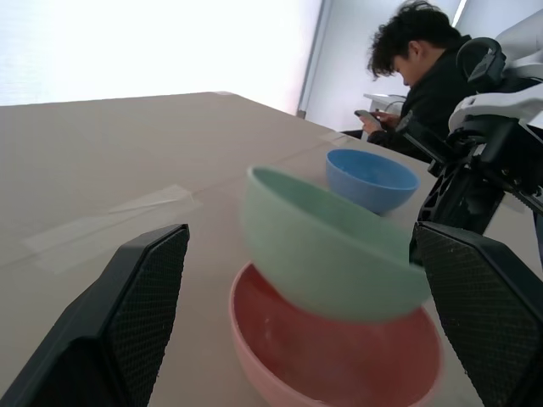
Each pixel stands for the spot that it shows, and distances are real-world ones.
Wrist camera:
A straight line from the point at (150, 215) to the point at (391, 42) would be 96.4 centimeters long.
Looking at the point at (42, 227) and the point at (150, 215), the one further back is the point at (150, 215).
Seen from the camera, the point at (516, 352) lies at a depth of 6.1 centimeters.
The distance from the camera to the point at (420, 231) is 10.4 centimeters.
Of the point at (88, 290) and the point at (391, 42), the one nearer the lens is the point at (88, 290).
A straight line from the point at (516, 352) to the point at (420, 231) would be 4.7 centimeters long.
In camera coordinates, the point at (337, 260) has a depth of 16.2 centimeters.
